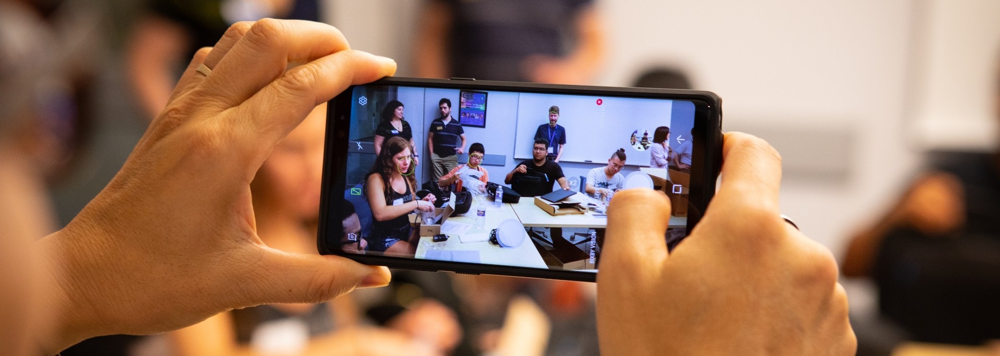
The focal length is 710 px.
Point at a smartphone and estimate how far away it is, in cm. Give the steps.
Location: (494, 149)
Edge pixels: (323, 185), (719, 152)
Apparent span = √((719 - 323)² + (185 - 152)²) = 397 px
Physical span ≈ 16.0 cm
Depth = focal length × physical span / apparent span = 710 × 16.0 / 397 = 28.6 cm
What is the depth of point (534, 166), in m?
0.286
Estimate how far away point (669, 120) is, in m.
0.272
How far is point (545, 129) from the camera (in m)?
0.286
